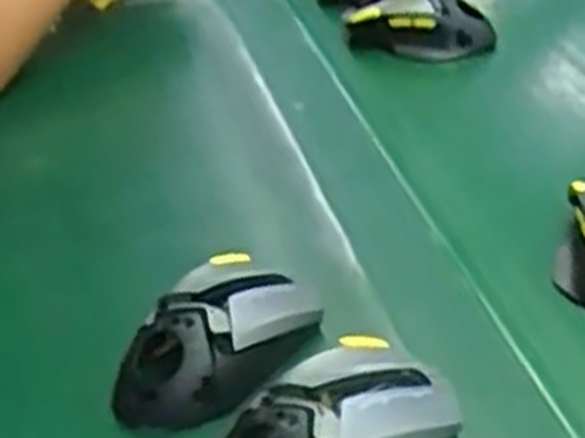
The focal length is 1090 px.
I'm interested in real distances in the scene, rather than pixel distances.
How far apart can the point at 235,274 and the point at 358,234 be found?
0.12 metres

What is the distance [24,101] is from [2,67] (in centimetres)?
4.3

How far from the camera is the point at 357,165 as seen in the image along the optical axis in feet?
2.26

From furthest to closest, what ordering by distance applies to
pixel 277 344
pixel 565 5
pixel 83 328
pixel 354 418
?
pixel 565 5 → pixel 83 328 → pixel 277 344 → pixel 354 418

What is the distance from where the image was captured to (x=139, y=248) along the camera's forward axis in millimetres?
654

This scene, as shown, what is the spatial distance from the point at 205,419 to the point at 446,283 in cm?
16.3

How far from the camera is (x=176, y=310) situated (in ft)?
1.75

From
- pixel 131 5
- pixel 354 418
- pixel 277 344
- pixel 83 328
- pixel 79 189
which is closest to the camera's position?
pixel 354 418

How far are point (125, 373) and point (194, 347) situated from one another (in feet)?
0.12

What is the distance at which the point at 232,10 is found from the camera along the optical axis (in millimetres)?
920

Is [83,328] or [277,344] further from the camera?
[83,328]

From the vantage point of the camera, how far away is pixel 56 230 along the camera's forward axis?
69.5cm

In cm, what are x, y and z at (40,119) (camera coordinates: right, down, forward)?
(-18.9, -7.5, 80.6)

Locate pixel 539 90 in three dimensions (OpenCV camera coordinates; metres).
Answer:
(0.371, -0.194, 1.665)

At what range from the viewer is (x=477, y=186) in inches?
69.93

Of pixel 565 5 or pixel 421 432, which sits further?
pixel 565 5

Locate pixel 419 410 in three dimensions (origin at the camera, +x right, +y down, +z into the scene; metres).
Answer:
(0.055, 0.084, 0.489)

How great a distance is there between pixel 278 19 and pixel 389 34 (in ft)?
0.32

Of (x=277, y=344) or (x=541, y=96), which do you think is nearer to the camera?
(x=277, y=344)

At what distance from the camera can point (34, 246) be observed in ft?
2.23

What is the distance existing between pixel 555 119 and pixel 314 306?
1203 mm

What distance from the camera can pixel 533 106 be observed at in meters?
1.69

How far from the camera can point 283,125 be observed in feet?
2.34
